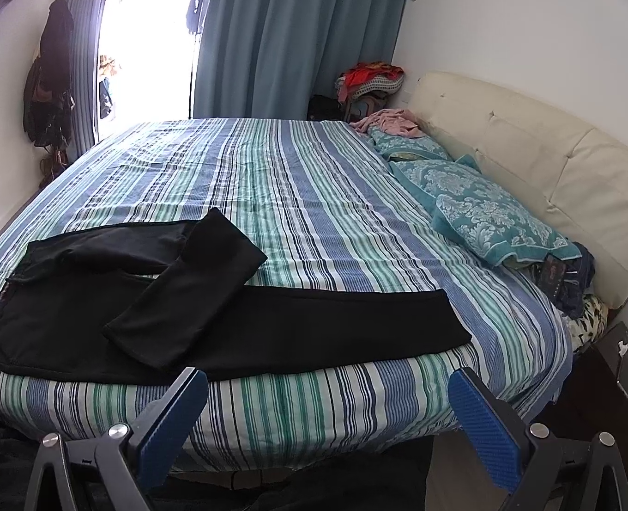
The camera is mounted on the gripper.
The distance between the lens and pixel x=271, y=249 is 57.1 cm.
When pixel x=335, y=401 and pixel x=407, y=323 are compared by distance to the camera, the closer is pixel x=335, y=401.
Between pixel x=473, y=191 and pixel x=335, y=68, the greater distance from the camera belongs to pixel x=335, y=68.
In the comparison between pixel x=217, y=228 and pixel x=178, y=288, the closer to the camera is pixel x=178, y=288.
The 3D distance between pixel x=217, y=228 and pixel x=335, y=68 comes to 236.1 cm.
